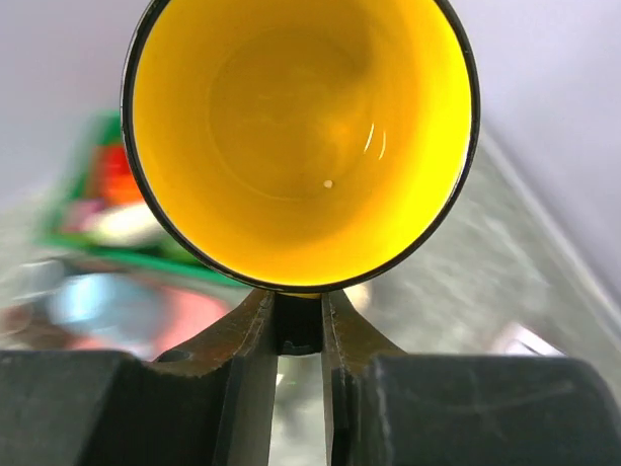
point (x=170, y=110) depth (cm)	11.0
real distance the yellow mug at (x=300, y=136) to point (x=506, y=292) (cm)	38.8
point (x=506, y=292) distance from viewpoint (cm)	44.8
